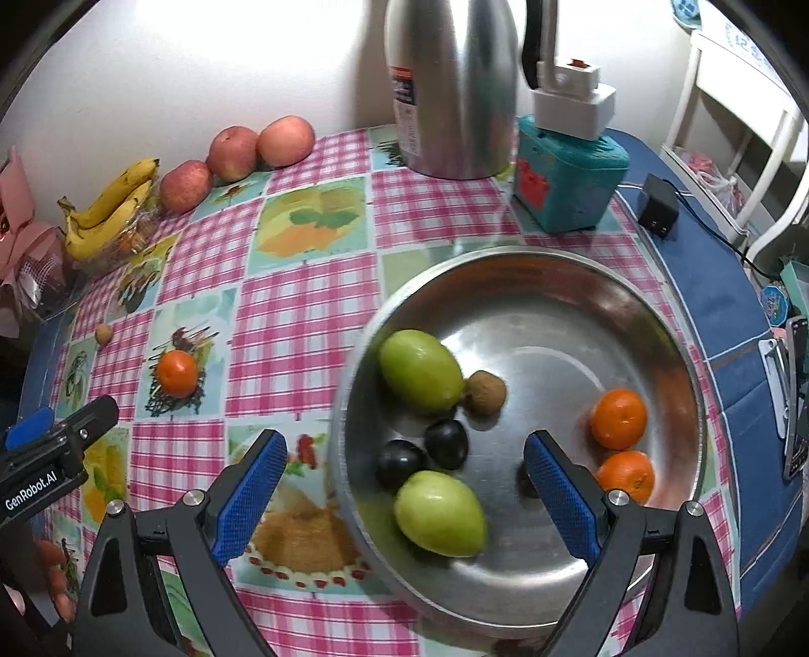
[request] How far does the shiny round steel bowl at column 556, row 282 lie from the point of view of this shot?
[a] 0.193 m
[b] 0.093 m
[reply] a
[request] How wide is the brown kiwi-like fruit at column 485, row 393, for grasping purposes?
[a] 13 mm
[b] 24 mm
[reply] b
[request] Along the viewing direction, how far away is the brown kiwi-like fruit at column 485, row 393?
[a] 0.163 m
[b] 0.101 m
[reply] a
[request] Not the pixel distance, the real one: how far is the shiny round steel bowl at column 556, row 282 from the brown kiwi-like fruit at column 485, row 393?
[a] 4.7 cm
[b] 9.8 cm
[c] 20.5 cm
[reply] b
